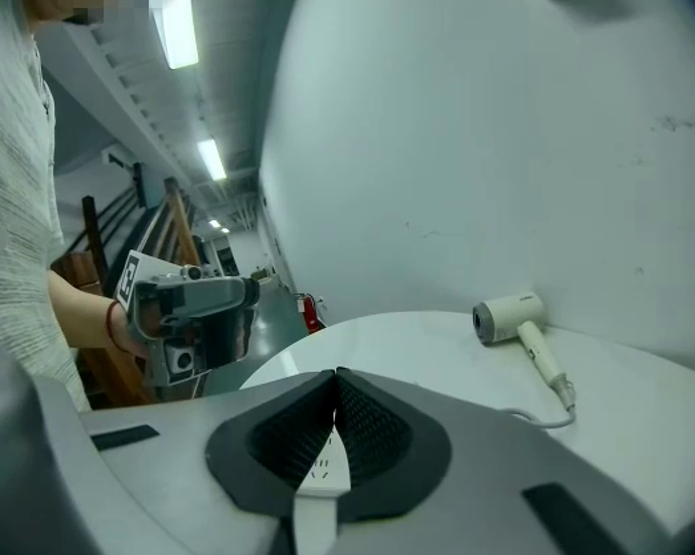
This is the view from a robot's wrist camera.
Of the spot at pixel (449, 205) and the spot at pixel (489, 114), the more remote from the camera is the spot at pixel (449, 205).
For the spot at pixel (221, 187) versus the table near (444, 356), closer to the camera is the table near (444, 356).
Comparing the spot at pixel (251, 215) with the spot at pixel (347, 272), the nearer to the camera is the spot at pixel (347, 272).
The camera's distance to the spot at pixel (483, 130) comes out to 26.7 cm.
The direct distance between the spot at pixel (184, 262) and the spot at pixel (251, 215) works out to 196.1 cm.
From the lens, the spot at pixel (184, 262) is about 198.3 cm away.
